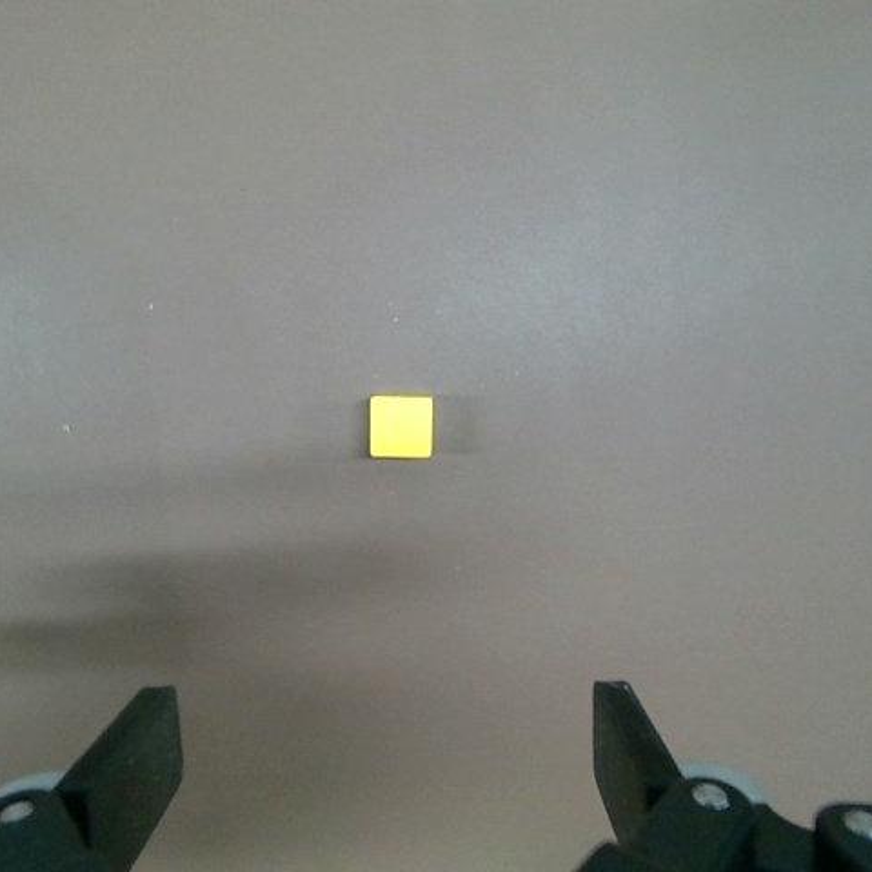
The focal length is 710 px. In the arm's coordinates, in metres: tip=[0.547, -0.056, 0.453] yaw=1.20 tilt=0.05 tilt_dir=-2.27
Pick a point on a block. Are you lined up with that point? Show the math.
Block: pixel (404, 427)
Going straight down, the gripper lands at: (439, 454)
Error right in the image ≈ -0.026 m
Error up in the image ≈ 0.028 m
Image right, in the arm's axes = (cos(yaw), sin(yaw)) = (cos(1.20), sin(1.20)) = (0.362, 0.932)
Image up, in the arm's axes = (-sin(yaw), cos(yaw)) = (-0.932, 0.362)
Move = error right * image right + error up * image up = -0.026 * (0.362, 0.932) + 0.028 * (-0.932, 0.362) = (-0.036, -0.014) m
New position = tip + move = (0.547, -0.056) + (-0.036, -0.014) = (0.511, -0.070) m
Distance to move = sqrt((-0.036)^2 + (-0.014)^2) = 0.039 m
Lined up (within 0.02 m)? 0.039 >= 0.02, so no
